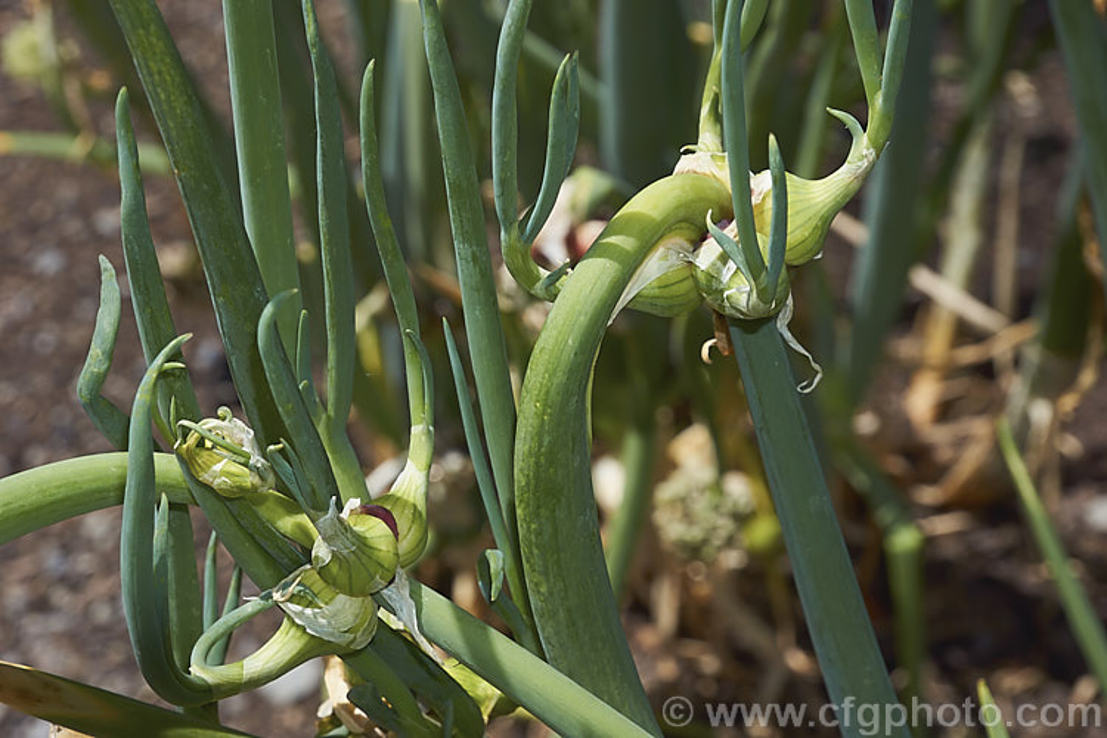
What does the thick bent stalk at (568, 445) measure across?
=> about 1.6 cm
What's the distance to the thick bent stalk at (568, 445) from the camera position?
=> about 41.5 cm
